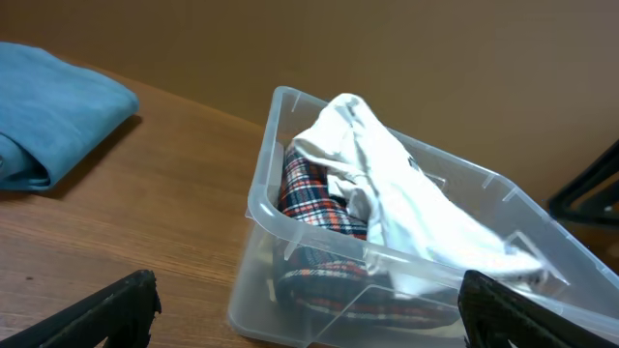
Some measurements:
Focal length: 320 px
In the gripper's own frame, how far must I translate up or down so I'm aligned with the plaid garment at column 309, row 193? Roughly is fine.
down by 3 inches

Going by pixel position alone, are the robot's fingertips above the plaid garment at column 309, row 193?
no

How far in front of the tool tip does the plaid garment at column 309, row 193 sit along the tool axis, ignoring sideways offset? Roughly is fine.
roughly 8 inches

